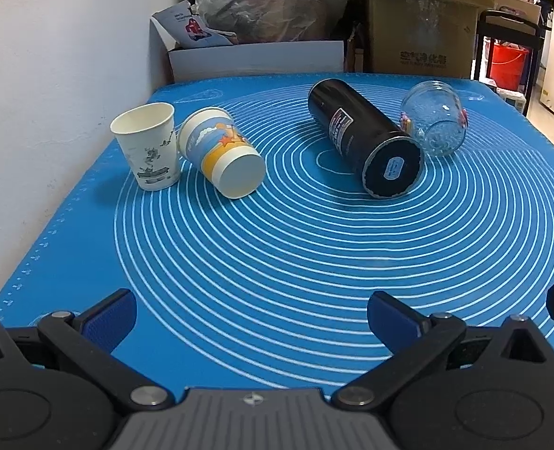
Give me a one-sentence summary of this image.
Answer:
A gripper with two blue-padded fingers faces a blue surface with curved white lines, where a white patterned cup, a white container with an orange and blue band, a black cylinder and a clear container sit.
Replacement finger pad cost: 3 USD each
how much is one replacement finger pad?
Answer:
3 USD
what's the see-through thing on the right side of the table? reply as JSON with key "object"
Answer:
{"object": "clear container"}
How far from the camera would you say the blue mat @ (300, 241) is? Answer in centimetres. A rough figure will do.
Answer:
approximately 29 centimeters
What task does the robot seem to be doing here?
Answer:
It looks set to pick up or sort the cups and containers on the table.
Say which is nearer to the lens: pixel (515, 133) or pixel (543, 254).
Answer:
pixel (543, 254)
